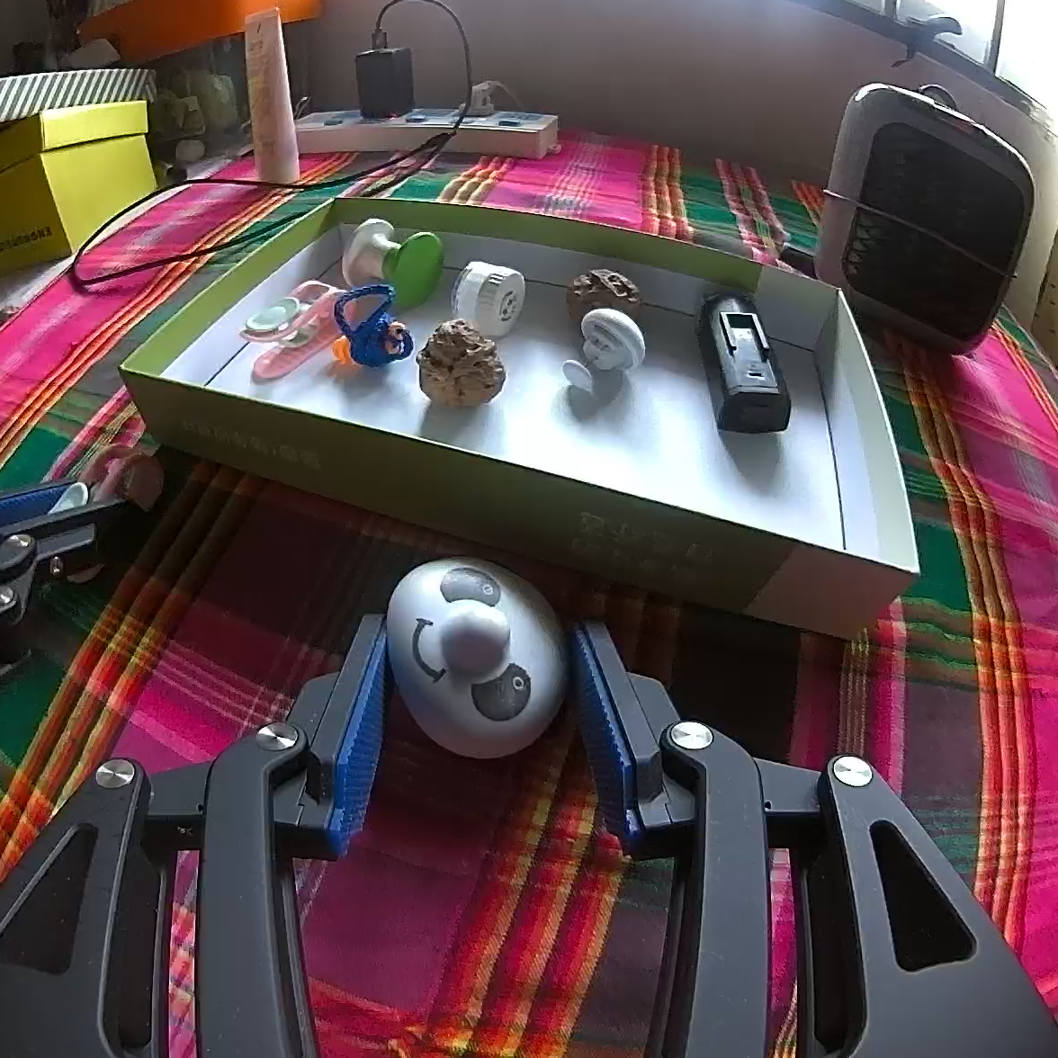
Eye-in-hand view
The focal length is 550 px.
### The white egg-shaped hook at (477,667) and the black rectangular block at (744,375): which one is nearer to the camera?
The white egg-shaped hook is closest.

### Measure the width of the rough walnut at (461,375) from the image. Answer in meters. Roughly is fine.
That'd be about 0.03 meters.

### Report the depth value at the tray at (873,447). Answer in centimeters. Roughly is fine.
14 centimeters, roughly.

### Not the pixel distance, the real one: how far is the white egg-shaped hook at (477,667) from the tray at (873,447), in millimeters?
They're about 139 millimeters apart.

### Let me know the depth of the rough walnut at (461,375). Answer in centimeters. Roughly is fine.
Around 17 centimeters.

